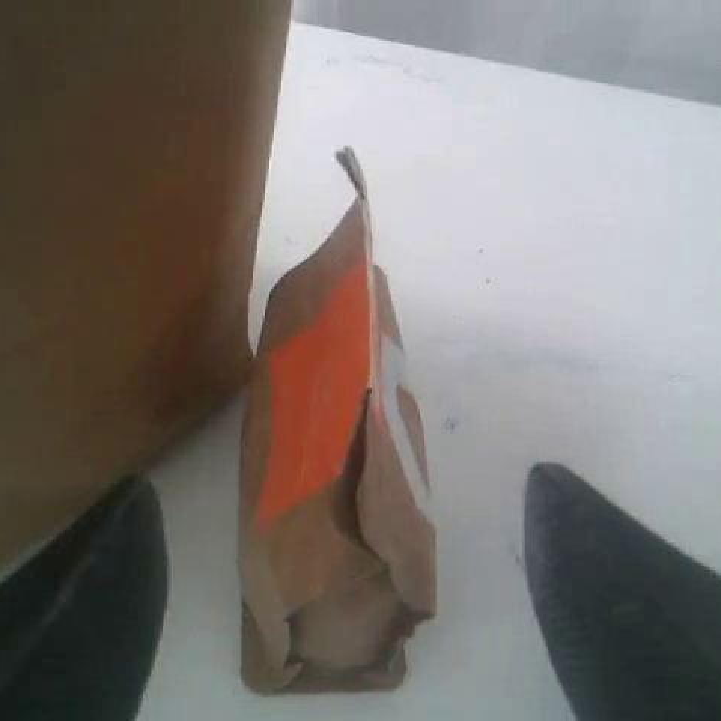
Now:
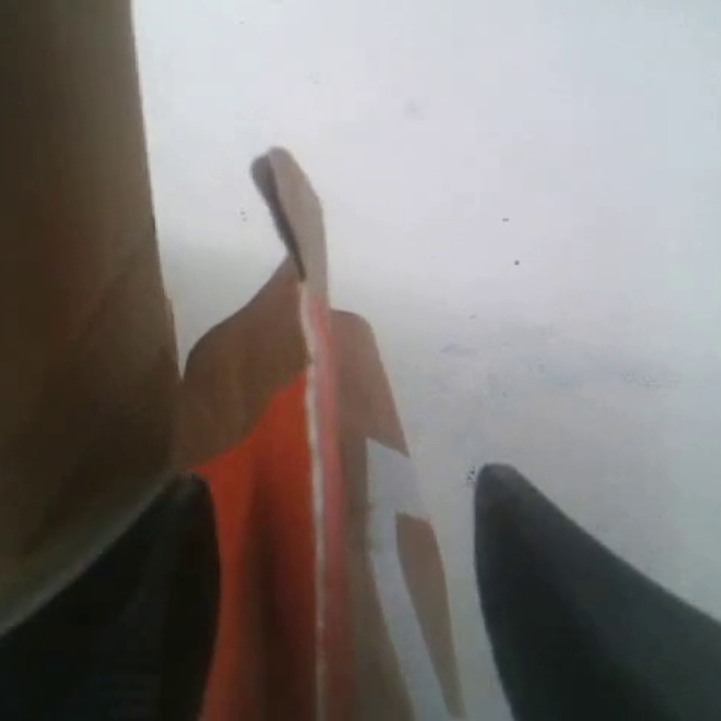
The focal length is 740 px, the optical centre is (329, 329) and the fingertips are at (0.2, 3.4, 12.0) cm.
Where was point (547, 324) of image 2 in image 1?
[509, 324]
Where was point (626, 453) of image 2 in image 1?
[563, 414]
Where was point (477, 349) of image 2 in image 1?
[457, 340]
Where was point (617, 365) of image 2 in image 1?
[559, 354]
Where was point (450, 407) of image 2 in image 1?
[436, 378]
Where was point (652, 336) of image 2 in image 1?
[585, 336]
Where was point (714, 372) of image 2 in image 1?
[629, 362]
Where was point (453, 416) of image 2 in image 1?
[437, 384]
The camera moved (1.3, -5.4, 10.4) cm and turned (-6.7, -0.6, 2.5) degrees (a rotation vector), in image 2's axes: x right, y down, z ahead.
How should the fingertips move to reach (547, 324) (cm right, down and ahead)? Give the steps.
Same point in image 1: (509, 324)
Lens distortion: small
Without the rotation = (509, 324) rotated by (6.7, 0.6, -2.5) degrees = (516, 229)
Parallax in y = 229 - 324 = -95 px
Pixels from centre = 229 - 329 = -100 px
Depth = (focal length * move down - pixels from centre * move ahead) / parallax = (740 * (-5.4) - (-100) * 10.4) / (-95) = (-3996 - (-1040)) / (-95) = -2956 / (-95) = 31.1 cm
Right of the camera = (x - centre x) * depth / focal length = (547 - 329) * 31.1 / 740 = 9.2 cm
Down from the camera = (y - centre y) * depth / focal length = (324 - 329) * 31.1 / 740 = -0.2 cm
From the fingertips = (right, down, depth) - fingertips = (9.2, -0.2, 31.1) - (0.2, 3.4, 12.0) = (9.0, -3.6, 19.1) cm
Between the fingers? no
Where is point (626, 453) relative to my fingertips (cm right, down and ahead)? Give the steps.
Same point in image 1: (563, 414)
Lens distortion: small
Without the rotation = (563, 414) rotated by (6.7, 0.6, -2.5) degrees = (572, 317)
Parallax in y = 317 - 453 = -136 px
Pixels from centre = 317 - 329 = -12 px
Depth = (focal length * move down - pixels from centre * move ahead) / parallax = (740 * (-5.4) - (-12) * 10.4) / (-136) = (-3996 - (-124.8)) / (-136) = -3871.2 / (-136) = 28.5 cm
Right of the camera = (x - centre x) * depth / focal length = (626 - 329) * 28.5 / 740 = 11.4 cm
Down from the camera = (y - centre y) * depth / focal length = (453 - 329) * 28.5 / 740 = 4.8 cm
From the fingertips = (right, down, depth) - fingertips = (11.4, 4.8, 28.5) - (0.2, 3.4, 12.0) = (11.2, 1.4, 16.5) cm
Between the fingers? no
